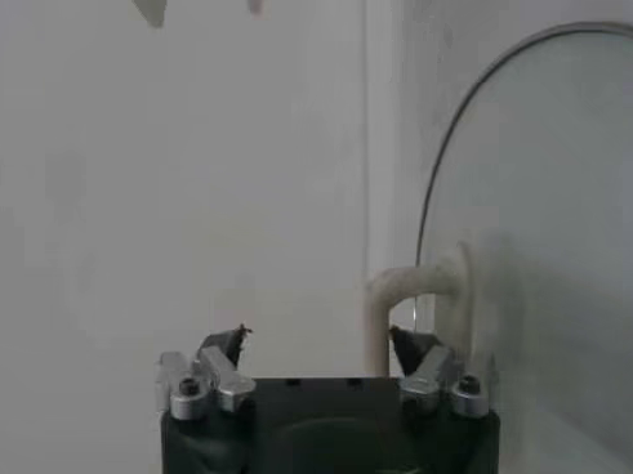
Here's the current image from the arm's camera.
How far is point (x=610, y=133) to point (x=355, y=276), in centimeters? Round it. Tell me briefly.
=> roughly 45 cm
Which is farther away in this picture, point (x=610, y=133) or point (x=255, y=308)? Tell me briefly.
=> It's point (x=255, y=308).
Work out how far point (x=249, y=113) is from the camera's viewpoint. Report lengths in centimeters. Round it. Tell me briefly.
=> Depth: 57 cm.
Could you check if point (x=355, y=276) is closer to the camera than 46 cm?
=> No
